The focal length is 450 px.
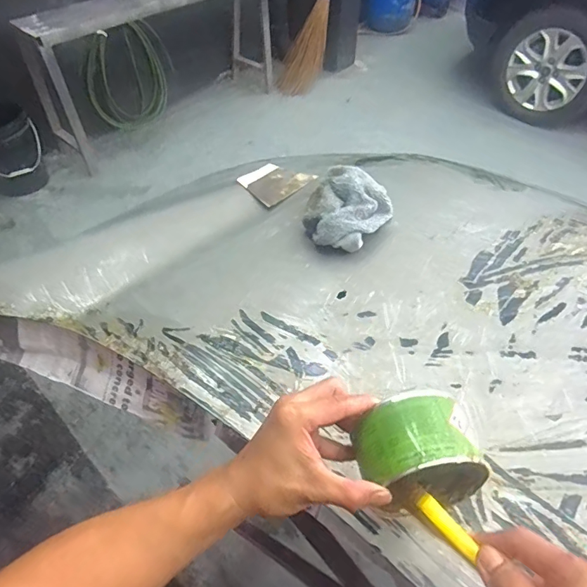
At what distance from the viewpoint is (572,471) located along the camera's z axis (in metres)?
0.475

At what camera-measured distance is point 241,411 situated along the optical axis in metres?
0.535

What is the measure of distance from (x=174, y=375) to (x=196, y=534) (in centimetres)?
24.8

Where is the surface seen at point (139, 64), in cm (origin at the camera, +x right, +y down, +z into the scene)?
(-86.3, -128.3, 254.7)

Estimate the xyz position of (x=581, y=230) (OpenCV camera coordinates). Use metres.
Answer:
(0.465, -0.102, 0.733)

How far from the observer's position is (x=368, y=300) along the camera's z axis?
635mm

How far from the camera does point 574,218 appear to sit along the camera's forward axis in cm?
76.2

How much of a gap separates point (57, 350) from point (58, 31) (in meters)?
1.907

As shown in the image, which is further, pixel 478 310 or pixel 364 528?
pixel 478 310

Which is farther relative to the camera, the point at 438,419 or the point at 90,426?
the point at 90,426

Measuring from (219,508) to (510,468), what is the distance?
0.315 meters

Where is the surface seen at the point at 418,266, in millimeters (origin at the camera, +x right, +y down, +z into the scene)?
(184, -40, 668)

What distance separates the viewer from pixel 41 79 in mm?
2023

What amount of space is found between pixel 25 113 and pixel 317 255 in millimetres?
1981

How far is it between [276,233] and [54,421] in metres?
1.199

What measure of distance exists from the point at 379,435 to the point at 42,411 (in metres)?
1.497

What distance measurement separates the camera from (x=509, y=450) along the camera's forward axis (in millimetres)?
491

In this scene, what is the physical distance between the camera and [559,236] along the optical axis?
0.718m

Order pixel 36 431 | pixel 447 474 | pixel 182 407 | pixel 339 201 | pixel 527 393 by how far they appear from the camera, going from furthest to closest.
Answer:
pixel 36 431 > pixel 339 201 > pixel 182 407 > pixel 527 393 > pixel 447 474

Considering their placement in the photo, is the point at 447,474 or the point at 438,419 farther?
the point at 447,474

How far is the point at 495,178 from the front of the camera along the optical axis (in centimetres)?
85.4

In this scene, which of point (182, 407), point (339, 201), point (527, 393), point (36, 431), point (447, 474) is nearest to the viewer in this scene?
point (447, 474)

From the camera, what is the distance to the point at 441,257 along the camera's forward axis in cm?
68.2
